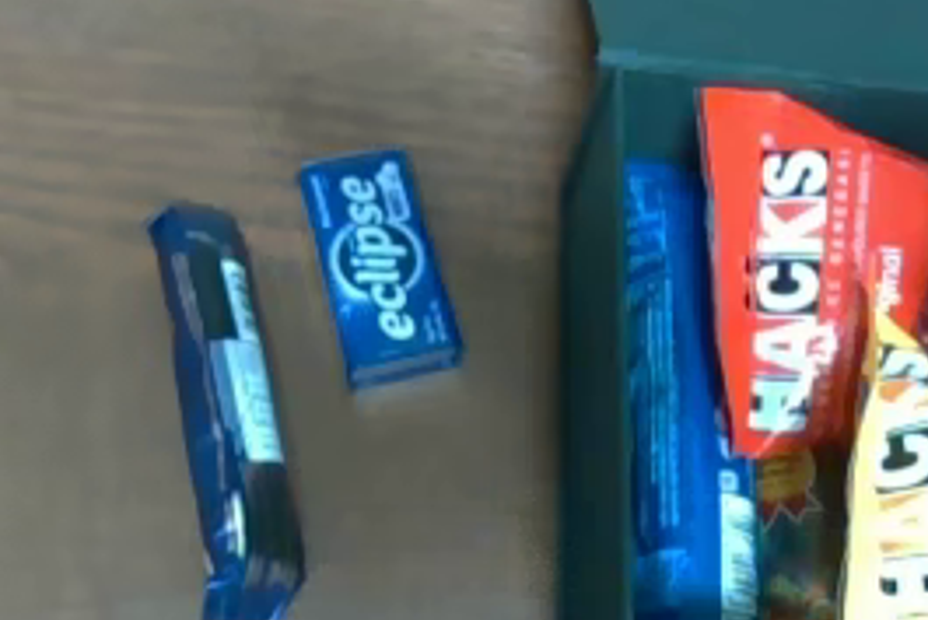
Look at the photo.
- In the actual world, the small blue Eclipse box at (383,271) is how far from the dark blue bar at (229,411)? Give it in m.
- about 0.071 m
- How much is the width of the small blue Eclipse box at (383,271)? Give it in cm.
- about 3.7 cm
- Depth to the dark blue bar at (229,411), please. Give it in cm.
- about 35.0 cm
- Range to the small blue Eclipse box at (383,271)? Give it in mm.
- about 378 mm
